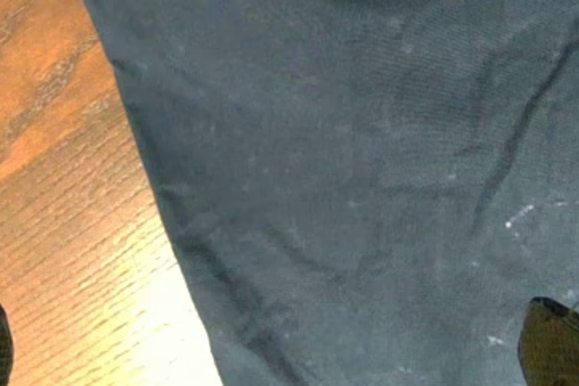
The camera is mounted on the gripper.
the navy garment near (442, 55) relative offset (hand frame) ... Right by 5.9 cm, up by 3.0 cm, forward by 9.6 cm.
